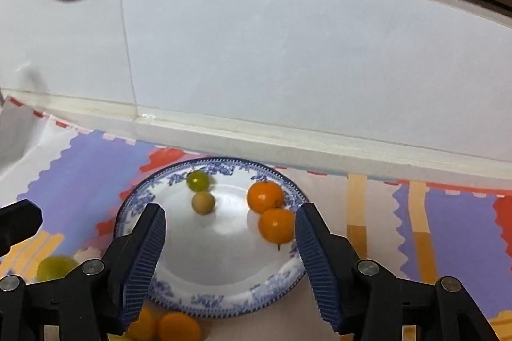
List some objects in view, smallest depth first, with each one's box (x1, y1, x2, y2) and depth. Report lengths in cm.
- green grape: [36, 255, 78, 282]; 21.4 cm
- blue and white plate: [115, 157, 308, 318]; 27.6 cm
- orange fruit: [258, 208, 294, 245]; 28.1 cm
- orange fruit: [247, 181, 284, 214]; 31.4 cm
- green grape: [186, 170, 210, 192]; 35.2 cm

